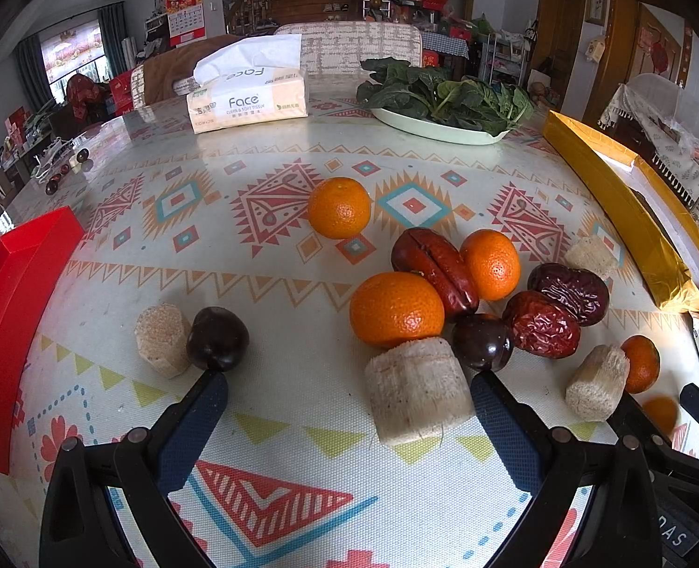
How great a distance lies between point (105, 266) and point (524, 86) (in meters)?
4.09

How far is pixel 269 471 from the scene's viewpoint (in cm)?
9.1

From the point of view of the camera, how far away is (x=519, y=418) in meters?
0.07

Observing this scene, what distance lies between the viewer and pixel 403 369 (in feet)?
0.28

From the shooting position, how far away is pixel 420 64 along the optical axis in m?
0.61

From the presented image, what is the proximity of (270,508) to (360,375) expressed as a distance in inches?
2.68

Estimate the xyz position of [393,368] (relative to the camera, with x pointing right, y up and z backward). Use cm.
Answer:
(1.4, -2.7, -8.7)

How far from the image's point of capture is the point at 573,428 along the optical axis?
93 millimetres

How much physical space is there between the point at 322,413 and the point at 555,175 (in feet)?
1.03

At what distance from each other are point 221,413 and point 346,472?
55 millimetres

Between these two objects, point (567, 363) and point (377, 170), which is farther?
point (377, 170)

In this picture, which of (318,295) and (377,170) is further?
(377,170)

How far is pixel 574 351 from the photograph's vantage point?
105mm

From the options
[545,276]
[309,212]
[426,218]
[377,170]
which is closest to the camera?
[545,276]

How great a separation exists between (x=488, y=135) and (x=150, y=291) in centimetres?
31.3

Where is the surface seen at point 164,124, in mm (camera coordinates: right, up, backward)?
(-295, 256, -336)

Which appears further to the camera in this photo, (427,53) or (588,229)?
(427,53)

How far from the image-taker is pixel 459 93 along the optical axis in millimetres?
219

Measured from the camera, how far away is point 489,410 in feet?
0.28

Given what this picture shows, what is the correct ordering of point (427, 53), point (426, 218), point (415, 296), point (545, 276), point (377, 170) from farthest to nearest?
point (427, 53), point (377, 170), point (426, 218), point (545, 276), point (415, 296)

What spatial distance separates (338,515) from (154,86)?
104.7cm

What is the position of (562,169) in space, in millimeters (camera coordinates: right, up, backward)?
(249, 135, -247)

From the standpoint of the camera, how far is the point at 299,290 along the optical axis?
14.3 centimetres
